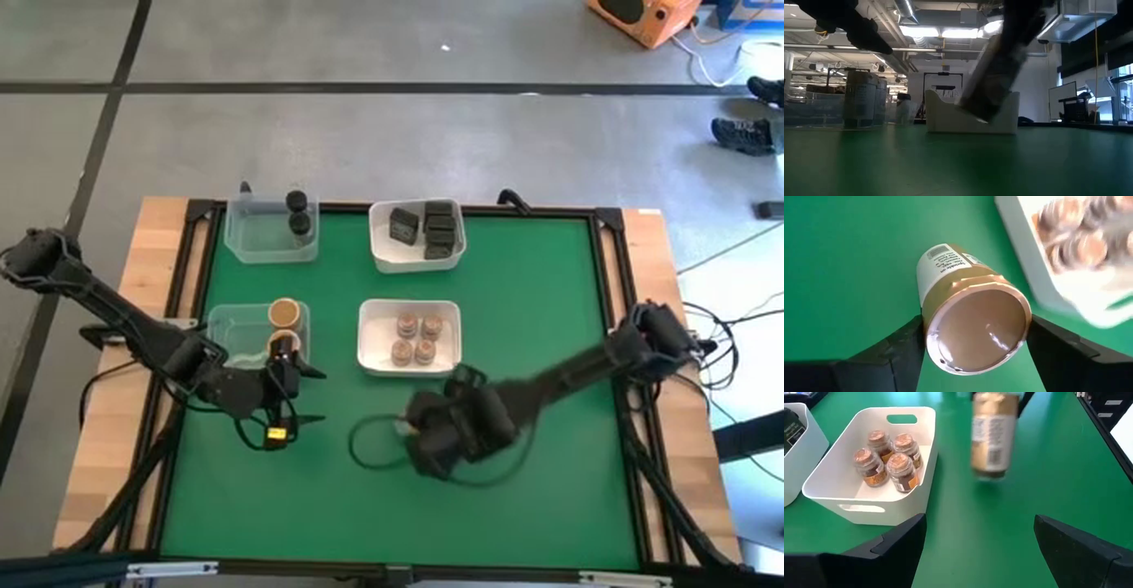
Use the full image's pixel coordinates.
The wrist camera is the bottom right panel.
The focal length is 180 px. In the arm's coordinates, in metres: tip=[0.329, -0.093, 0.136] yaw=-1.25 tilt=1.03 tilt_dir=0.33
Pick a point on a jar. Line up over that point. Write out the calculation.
Jar: at (994, 436)
Spot straight below the gripper: (971, 578)
Offset right in the image: about 0.032 m
Offset up in the image: about 0.138 m
Image right, in the arm's axes = (cos(yaw), sin(yaw)) = (cos(-1.25), sin(-1.25)) = (0.315, -0.949)
Image up, in the arm's axes = (-sin(yaw), cos(yaw)) = (0.949, 0.315)
Move = offset right * image right + offset up * image up = 0.032 * (0.315, -0.949) + 0.138 * (0.949, 0.315) = (0.141, 0.013) m
New position = tip + move = (0.329, -0.093) + (0.141, 0.013) = (0.470, -0.080) m
Length of the move = sqrt(0.141^2 + 0.013^2) = 0.142 m
Lined up already (within 0.02 m)? 0.142 >= 0.02, so no
